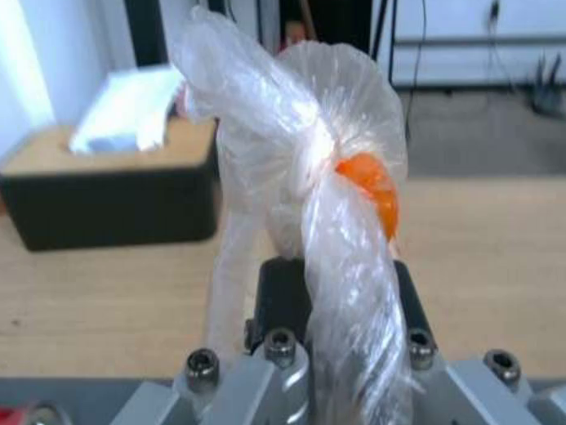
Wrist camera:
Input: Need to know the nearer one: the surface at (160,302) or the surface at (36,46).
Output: Should be the surface at (160,302).
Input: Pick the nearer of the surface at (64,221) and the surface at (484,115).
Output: The surface at (64,221), by the look of it.
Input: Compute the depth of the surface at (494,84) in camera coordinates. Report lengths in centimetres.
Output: Somewhere near 252.3 cm.
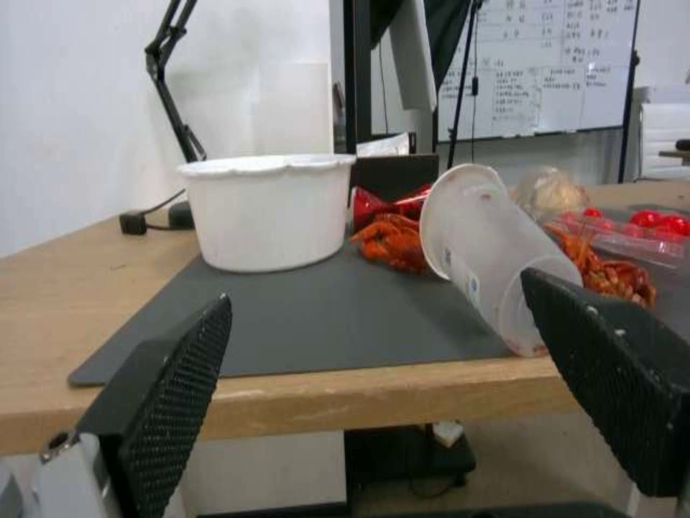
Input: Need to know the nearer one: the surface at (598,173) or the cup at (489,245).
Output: Should be the cup at (489,245).
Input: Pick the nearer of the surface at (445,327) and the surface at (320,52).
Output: The surface at (445,327), by the look of it.
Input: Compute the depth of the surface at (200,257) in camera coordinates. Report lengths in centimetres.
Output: Somewhere near 48.4 cm.
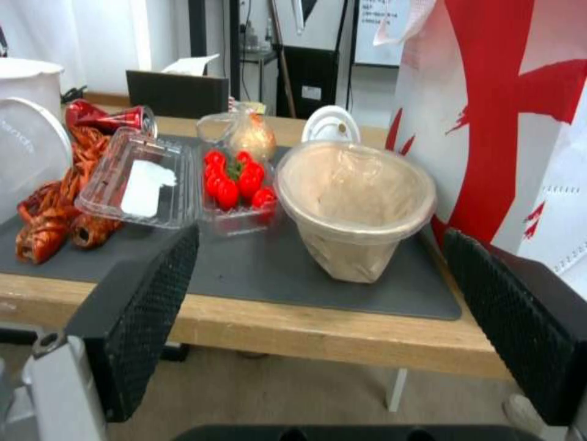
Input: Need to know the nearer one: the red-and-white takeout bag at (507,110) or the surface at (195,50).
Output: Should be the red-and-white takeout bag at (507,110).
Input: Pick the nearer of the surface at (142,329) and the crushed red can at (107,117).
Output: The surface at (142,329), by the look of it.
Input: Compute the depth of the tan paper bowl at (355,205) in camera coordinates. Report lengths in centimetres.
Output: Somewhere near 33.7 cm.
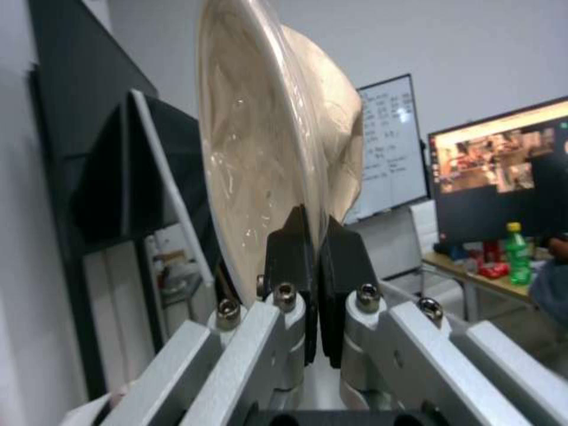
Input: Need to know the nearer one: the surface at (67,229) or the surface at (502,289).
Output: Should be the surface at (67,229).
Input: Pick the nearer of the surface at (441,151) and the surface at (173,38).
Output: The surface at (441,151), by the look of it.
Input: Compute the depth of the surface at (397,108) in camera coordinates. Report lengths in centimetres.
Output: Somewhere near 253.5 cm.
